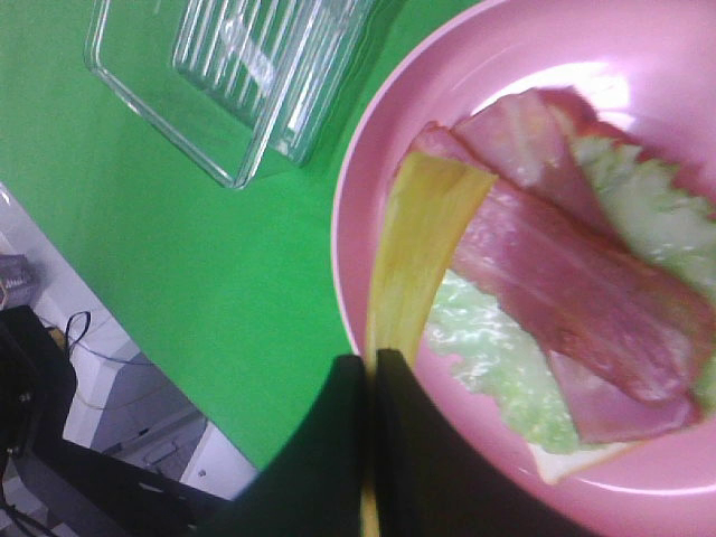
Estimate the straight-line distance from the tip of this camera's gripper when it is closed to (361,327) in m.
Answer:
0.135

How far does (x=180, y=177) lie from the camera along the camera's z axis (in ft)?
1.165

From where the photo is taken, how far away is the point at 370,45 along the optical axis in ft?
0.853

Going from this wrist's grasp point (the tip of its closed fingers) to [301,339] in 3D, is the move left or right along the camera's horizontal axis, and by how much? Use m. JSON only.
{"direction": "left", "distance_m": 0.033}

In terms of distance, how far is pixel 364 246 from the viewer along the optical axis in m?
0.255

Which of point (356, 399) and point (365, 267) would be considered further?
point (365, 267)

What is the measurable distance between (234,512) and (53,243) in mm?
470

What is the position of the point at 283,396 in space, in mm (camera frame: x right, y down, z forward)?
(-45, 89, 336)

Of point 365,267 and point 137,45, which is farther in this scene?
point 137,45

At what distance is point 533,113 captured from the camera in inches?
7.65

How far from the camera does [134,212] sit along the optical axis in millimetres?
390

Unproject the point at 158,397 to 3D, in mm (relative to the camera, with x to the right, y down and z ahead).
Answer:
(-386, 288, 1089)

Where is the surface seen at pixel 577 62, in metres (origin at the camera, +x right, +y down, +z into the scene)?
(0.080, -0.068, 0.206)

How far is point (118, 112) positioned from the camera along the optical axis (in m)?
0.381

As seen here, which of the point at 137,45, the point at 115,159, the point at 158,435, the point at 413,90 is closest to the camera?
the point at 413,90

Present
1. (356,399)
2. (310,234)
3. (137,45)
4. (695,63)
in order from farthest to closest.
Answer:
(137,45) > (310,234) > (695,63) > (356,399)

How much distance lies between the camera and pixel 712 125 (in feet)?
0.613

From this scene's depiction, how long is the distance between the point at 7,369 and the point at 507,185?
0.426m

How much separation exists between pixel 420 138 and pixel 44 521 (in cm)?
52.7

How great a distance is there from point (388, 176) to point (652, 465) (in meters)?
0.155

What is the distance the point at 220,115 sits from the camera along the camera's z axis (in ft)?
1.046

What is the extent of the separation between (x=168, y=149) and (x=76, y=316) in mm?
700

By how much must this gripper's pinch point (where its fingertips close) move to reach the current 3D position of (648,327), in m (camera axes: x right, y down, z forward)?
(0.093, -0.006, 0.061)

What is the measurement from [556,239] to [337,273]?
0.325 feet

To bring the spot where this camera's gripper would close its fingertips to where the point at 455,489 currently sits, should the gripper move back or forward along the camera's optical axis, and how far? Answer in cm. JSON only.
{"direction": "back", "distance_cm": 5.1}

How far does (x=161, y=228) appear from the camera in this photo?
376mm
